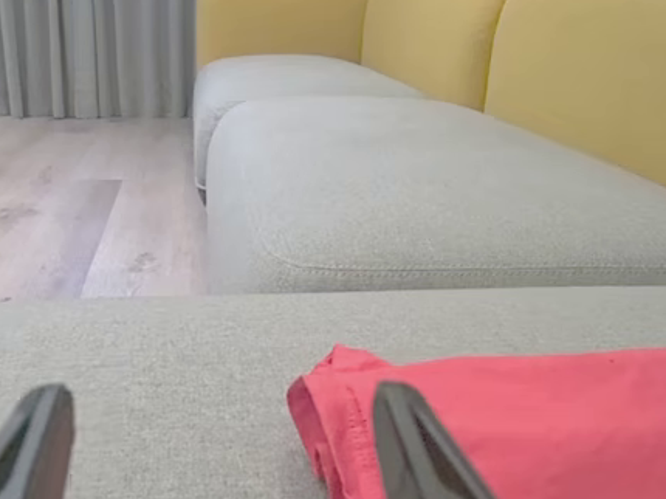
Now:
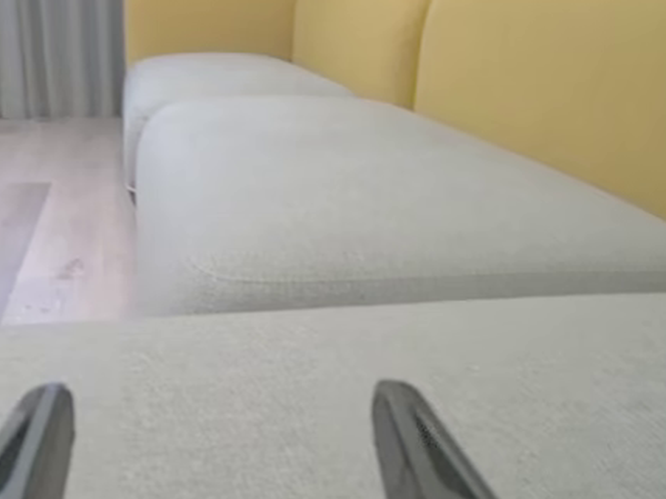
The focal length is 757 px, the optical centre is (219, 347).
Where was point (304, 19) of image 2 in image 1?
[374, 22]
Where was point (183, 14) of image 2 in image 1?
[254, 17]
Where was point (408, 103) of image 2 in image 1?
[477, 104]
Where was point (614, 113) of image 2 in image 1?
out of view
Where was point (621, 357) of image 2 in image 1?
out of view
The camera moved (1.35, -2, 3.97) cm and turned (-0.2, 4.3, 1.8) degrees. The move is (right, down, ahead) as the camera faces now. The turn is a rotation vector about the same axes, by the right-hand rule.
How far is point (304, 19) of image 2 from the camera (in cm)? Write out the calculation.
In image 1: (374, 22)
Lens distortion: small
With the camera's turn undone = (374, 22) rotated by (0.2, -4.3, -1.8) degrees = (306, 19)
Shift in x = 306 - 304 = 2 px, too small to triangulate
Depth by eye ≈ 253.6 cm
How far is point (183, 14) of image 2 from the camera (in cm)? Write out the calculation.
In image 1: (254, 17)
Lens distortion: small
With the camera's turn undone = (254, 17) rotated by (0.2, -4.3, -1.8) degrees = (187, 14)
Shift in x = 187 - 183 = 4 px, too small to triangulate
Depth by eye ≈ 270.3 cm
